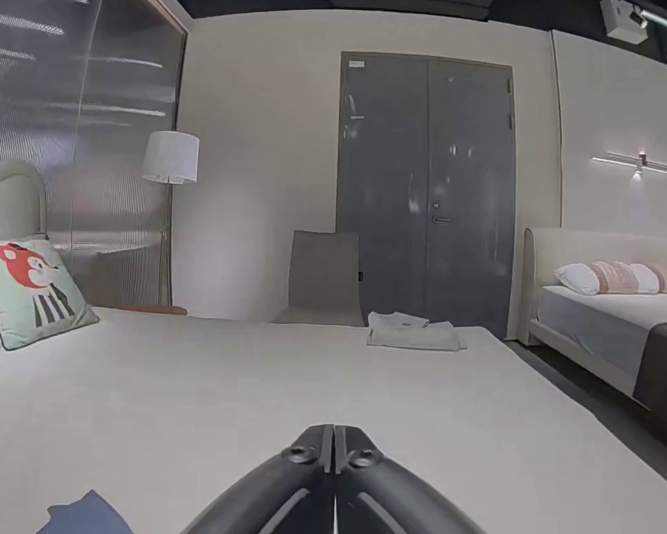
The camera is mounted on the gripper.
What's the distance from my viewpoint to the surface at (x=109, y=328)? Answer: about 45.8 in
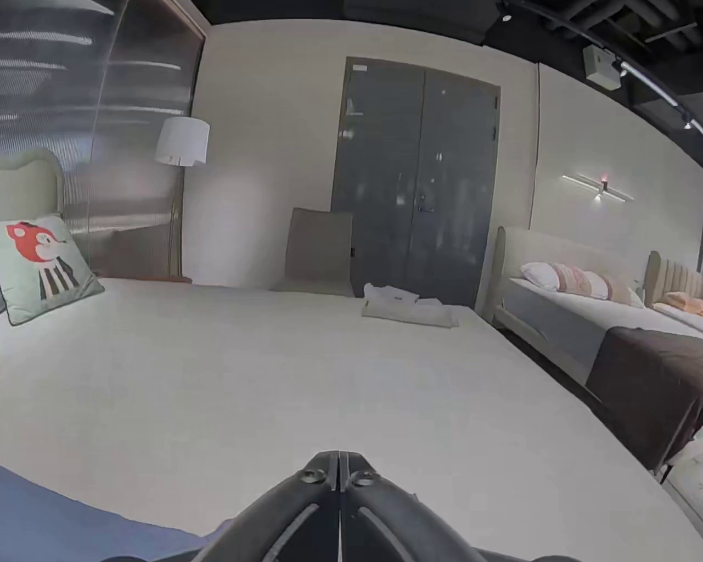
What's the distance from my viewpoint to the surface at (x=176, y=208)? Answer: about 97.0 in
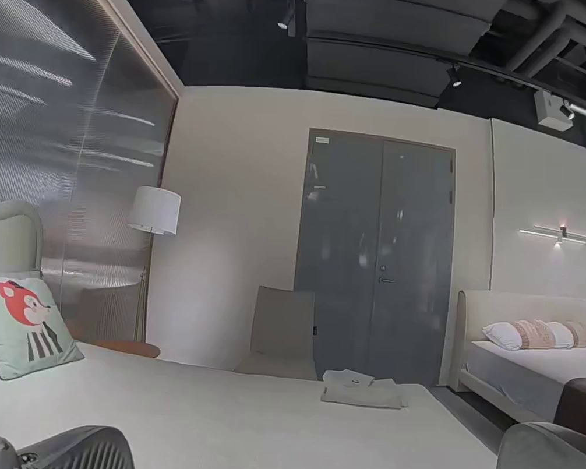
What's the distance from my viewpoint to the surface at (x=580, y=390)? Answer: about 43.4 in
